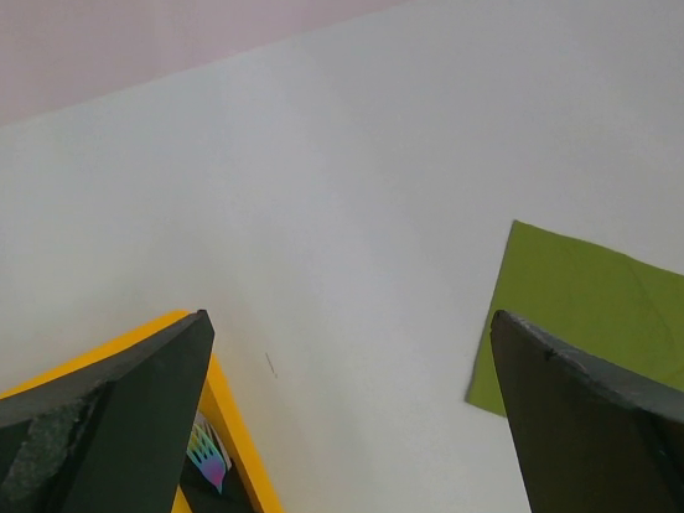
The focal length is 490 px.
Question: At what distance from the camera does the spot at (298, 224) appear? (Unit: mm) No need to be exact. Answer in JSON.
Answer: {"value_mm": 510}

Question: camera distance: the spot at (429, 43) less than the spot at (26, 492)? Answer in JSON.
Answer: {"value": false}

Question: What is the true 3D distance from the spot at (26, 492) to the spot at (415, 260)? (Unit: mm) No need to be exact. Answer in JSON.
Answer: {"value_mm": 442}

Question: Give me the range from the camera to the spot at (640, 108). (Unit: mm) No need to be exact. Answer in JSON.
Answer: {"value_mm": 572}

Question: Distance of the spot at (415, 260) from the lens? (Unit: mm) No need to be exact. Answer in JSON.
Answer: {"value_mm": 492}

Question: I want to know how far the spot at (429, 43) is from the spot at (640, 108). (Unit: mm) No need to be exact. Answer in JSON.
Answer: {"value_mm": 268}

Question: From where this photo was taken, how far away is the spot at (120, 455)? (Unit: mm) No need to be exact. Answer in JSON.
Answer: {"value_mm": 93}

